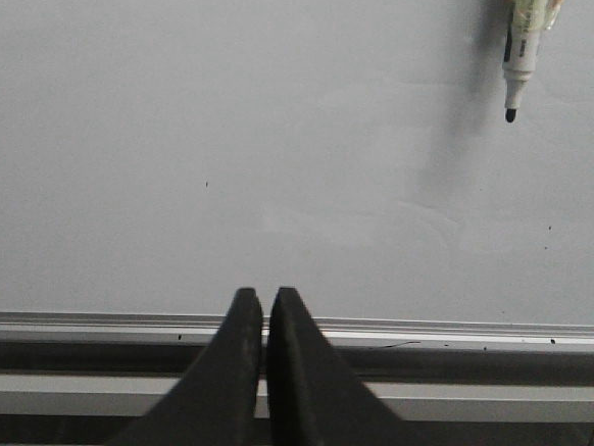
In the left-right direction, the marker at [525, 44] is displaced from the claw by 12cm right.
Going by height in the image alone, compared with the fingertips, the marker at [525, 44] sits higher.
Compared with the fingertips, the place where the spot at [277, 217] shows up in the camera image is higher.
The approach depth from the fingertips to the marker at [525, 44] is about 15cm.
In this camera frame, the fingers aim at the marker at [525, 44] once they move up.
